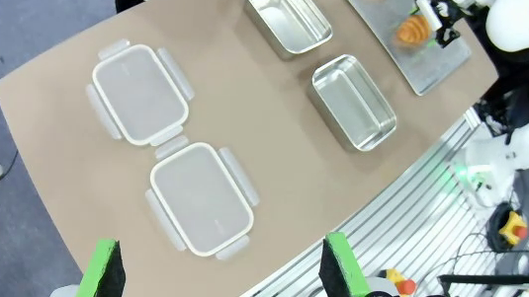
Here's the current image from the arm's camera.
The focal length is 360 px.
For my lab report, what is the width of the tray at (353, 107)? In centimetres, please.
about 19.0 centimetres
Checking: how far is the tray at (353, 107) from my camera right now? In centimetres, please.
about 72.2 centimetres
